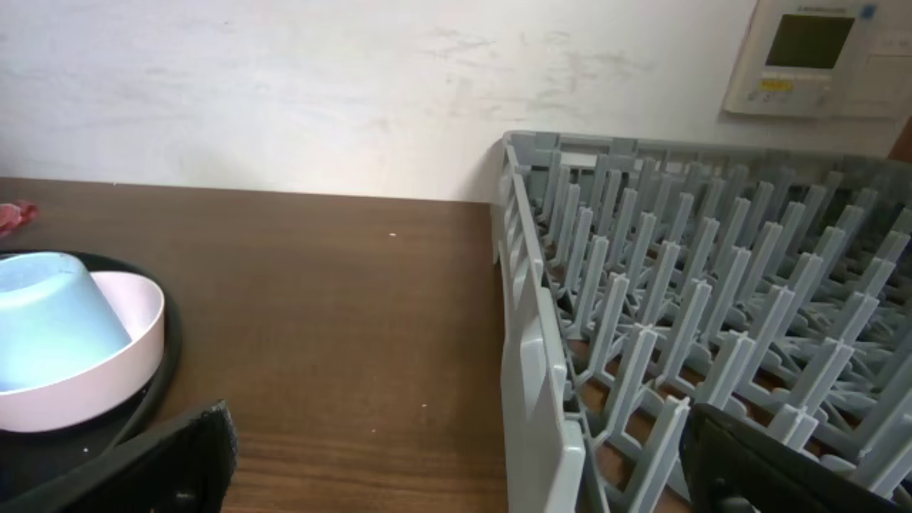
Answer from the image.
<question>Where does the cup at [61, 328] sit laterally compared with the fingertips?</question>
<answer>Approximately 22.6 cm left.</answer>
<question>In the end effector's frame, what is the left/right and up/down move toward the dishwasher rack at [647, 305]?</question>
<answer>You'd move 15.7 cm right and 12.2 cm down.</answer>
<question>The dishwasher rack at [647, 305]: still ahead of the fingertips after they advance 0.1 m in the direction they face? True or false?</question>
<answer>True.</answer>
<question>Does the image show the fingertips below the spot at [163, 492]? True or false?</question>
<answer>False.</answer>
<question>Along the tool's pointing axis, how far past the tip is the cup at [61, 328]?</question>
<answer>14.9 cm forward.</answer>
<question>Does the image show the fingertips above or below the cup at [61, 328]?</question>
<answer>In the image, the fingertips are below the cup at [61, 328].</answer>
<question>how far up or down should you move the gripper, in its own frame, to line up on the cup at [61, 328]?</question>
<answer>Move 7.7 cm down.</answer>
